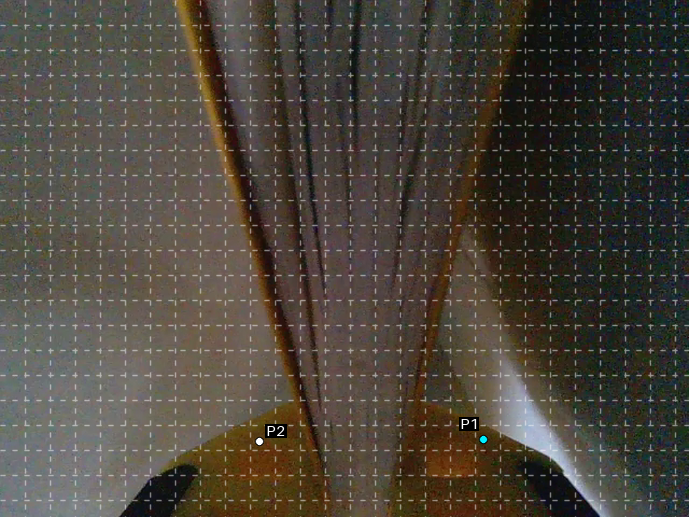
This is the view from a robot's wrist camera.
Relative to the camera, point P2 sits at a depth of 0.07 metres.
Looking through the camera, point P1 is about 0.07 metres away.
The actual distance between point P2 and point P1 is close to 0.04 metres.
